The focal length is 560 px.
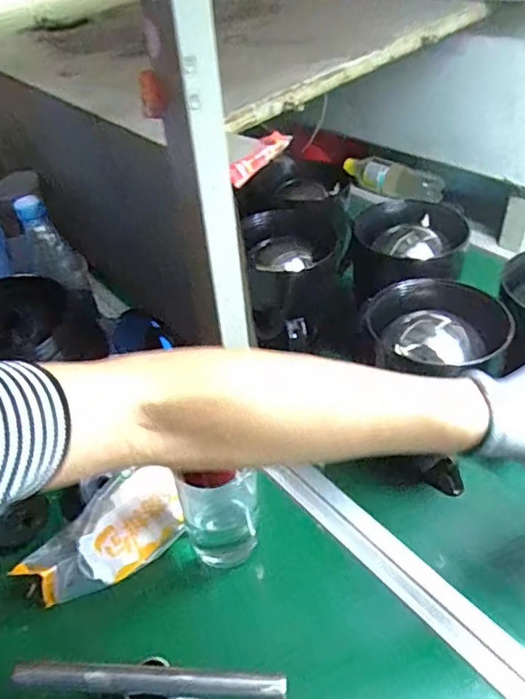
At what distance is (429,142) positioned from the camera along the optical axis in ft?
3.415

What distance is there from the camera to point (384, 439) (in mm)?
346

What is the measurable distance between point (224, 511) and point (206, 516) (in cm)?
1.8

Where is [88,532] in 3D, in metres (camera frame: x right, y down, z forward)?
(-0.157, 0.165, 0.514)

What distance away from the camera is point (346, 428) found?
0.332 metres

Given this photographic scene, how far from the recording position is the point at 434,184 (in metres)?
1.024

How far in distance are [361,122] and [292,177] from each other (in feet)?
1.235

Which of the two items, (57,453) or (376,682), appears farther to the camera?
(376,682)

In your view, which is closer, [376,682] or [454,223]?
[376,682]

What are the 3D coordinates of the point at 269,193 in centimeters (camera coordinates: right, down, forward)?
(1.0, -21.8, 77.1)

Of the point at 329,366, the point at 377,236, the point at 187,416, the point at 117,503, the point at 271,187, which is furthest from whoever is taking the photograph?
the point at 271,187

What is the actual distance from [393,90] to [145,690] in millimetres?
999

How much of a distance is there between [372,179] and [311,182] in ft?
1.210

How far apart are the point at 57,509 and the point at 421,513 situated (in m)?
0.376

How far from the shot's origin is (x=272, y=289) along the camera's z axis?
63.8 cm

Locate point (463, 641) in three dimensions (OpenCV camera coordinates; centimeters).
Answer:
(17.0, 24.6, 47.9)

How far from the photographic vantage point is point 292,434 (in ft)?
1.072

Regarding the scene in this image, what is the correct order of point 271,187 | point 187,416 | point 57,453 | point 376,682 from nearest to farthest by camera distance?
point 57,453 → point 187,416 → point 376,682 → point 271,187

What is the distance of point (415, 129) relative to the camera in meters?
1.055

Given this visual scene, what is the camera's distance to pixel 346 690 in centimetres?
46.1

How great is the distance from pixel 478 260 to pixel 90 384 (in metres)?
0.546

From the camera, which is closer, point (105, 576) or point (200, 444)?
point (200, 444)

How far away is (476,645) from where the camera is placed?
47.5 cm
